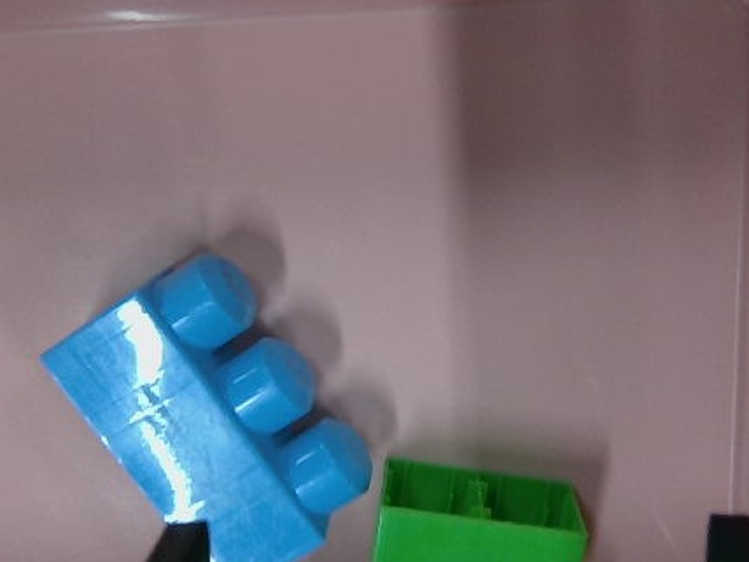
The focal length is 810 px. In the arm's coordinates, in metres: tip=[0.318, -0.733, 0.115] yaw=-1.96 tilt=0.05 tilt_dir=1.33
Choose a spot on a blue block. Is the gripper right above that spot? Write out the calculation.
Blue block: at (198, 415)
Where the gripper would land: (447, 374)
Error right in the picture ≈ -0.075 m
Error up in the picture ≈ -0.003 m
Picture right, in the arm's axes = (cos(yaw), sin(yaw)) = (cos(-1.96), sin(-1.96)) = (-0.379, -0.925)
Picture up, in the arm's axes = (-sin(yaw), cos(yaw)) = (0.925, -0.379)
Move = error right * picture right + error up * picture up = -0.075 * (-0.379, -0.925) + (-0.003) * (0.925, -0.379) = (0.026, 0.071) m
Target = tip + move = (0.318, -0.733) + (0.026, 0.071) = (0.344, -0.662) m
Distance to move = sqrt(0.026^2 + 0.071^2) = 0.076 m
Lined up (within 0.02 m)? 0.076 >= 0.02, so no
